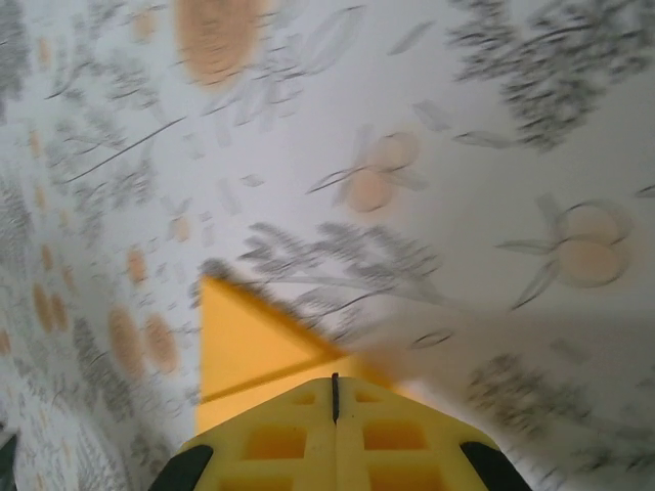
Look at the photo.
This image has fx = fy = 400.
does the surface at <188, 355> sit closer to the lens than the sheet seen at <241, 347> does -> no
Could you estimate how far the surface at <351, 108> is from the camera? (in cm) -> around 9.6 centimeters
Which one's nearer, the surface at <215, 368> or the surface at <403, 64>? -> the surface at <403, 64>
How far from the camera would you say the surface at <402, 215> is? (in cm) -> around 9.2 centimeters
